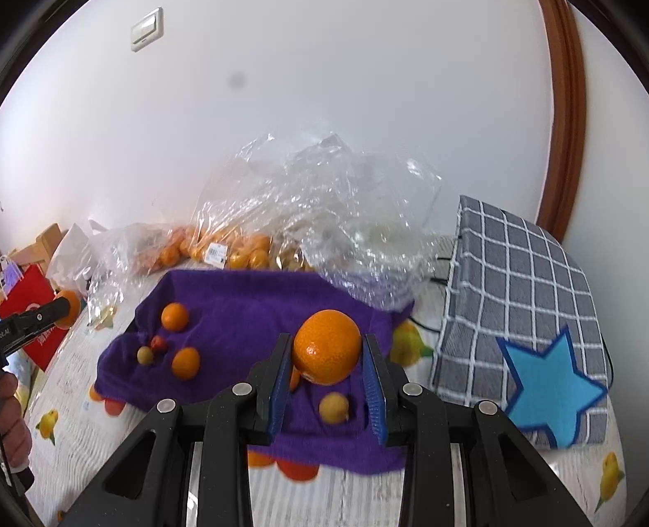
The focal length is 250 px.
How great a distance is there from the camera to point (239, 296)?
0.34m

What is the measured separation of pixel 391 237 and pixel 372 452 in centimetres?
23.4

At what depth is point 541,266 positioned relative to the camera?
0.25m

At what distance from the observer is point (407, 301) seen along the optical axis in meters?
0.26

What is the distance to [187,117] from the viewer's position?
380mm

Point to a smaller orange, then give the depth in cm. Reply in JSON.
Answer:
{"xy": [327, 353], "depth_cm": 10.3}

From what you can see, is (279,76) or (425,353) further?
(279,76)

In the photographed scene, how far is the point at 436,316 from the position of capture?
0.945 feet

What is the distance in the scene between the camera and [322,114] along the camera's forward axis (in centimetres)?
37.2

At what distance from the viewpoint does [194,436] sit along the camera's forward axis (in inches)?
2.35

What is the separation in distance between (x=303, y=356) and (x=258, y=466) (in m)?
0.16

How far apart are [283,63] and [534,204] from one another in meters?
0.55

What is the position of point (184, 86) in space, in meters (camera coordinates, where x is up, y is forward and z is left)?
(0.341, 0.341, 0.265)

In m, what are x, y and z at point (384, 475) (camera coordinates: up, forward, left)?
(-0.175, 0.152, -0.050)

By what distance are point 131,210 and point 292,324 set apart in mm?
551

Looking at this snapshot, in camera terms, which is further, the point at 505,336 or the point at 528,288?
the point at 528,288

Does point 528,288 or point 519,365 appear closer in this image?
point 519,365

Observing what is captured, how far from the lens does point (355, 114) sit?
36.6cm
